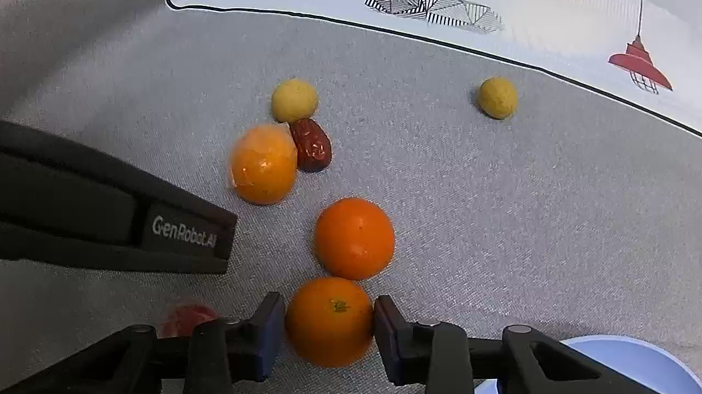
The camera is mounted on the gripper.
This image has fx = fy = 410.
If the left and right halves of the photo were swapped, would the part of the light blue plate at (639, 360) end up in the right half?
no
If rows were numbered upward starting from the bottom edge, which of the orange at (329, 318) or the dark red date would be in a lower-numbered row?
the orange
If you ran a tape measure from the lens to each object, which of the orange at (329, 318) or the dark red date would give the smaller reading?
the orange
